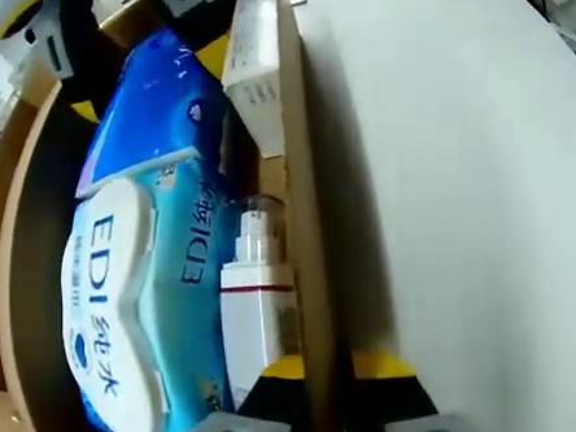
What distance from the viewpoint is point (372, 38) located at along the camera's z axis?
7.18 inches

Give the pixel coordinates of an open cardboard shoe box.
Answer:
[27,305]

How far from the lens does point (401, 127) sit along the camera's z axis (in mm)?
152

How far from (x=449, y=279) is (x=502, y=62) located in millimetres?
191

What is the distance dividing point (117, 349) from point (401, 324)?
0.13 meters

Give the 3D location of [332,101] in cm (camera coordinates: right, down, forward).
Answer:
(2.8, -7.6, 16.9)

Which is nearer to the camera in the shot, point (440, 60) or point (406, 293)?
point (406, 293)

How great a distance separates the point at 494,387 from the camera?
0.09 meters

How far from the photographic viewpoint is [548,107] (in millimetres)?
129

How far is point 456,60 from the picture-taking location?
159 millimetres

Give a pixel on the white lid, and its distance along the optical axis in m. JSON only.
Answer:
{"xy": [125, 318], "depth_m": 0.085}

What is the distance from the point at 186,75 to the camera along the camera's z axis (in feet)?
0.42

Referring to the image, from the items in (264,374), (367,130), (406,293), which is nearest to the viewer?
(264,374)

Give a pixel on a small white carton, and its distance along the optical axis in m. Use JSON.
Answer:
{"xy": [251, 60], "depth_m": 0.103}

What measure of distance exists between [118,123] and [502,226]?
226 mm

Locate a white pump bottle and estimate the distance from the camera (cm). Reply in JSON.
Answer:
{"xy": [254, 292], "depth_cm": 10.9}

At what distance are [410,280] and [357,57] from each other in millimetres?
163

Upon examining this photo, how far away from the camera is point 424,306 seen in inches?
4.72

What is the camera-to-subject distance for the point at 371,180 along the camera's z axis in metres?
0.15

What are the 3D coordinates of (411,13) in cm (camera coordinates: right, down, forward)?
(10.6, -19.4, 18.6)

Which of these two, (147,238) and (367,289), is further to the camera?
(367,289)
